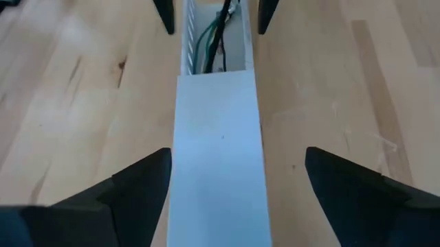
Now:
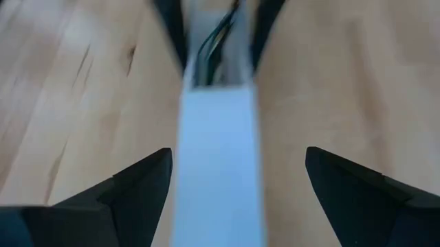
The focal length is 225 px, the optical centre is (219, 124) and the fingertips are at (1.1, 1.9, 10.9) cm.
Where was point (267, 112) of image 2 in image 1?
[266, 123]
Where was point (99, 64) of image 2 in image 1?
[90, 74]
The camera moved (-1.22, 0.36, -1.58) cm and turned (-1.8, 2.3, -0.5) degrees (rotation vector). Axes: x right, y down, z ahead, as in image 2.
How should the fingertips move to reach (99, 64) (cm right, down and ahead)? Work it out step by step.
Same point in image 1: (90, 74)
Lens distortion: small
With the camera's turn undone = (90, 74) rotated by (1.8, -2.3, 0.5) degrees = (77, 64)
Shift in x = 77 - 99 = -22 px
Pixels from centre = 77 - 219 = -142 px
Depth = (focal length * move right - pixels from centre * move ahead) / shift = (225 * (-1.22) - (-142) * (-1.58)) / (-22) = (-274.5 - 224.36) / (-22) = -498.86 / (-22) = 22.7 cm
Right of the camera ≈ -12.3 cm
Down from the camera ≈ -6.1 cm
From the fingertips = (right, down, depth) - fingertips = (-12.3, -6.1, 22.7) - (1.1, 1.9, 10.9) = (-13.4, -8.0, 11.8) cm
Between the fingers? no
